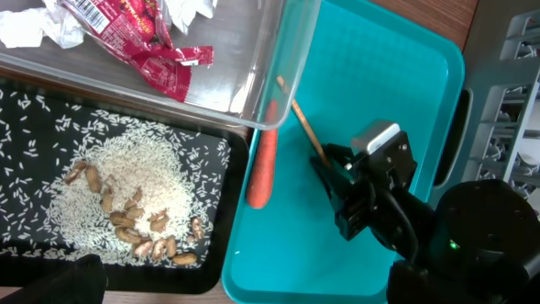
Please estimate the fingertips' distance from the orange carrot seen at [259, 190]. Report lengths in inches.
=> 10.1 in, roughly.
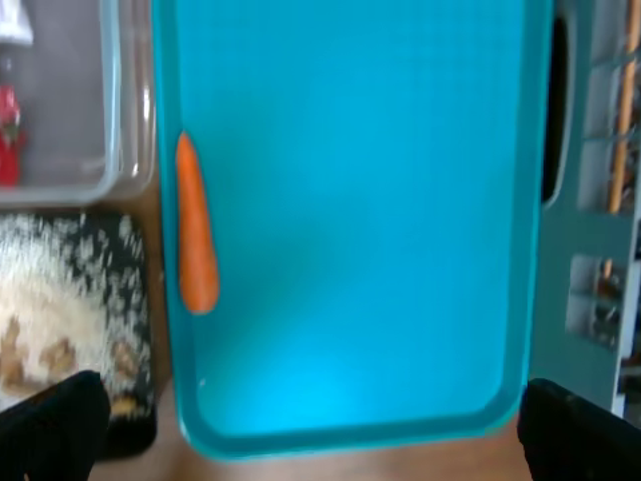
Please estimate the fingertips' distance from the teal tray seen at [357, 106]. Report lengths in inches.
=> 11.2 in, roughly.
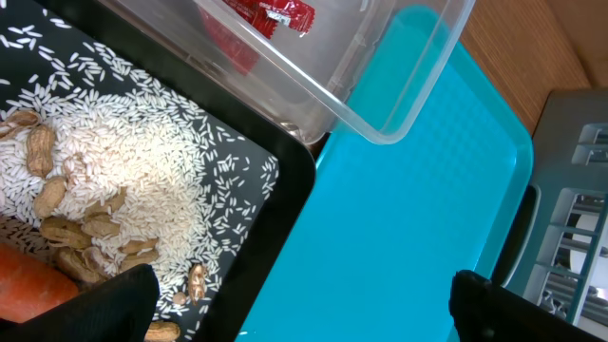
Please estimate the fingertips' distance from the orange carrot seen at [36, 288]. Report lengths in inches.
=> 6.2 in, roughly.
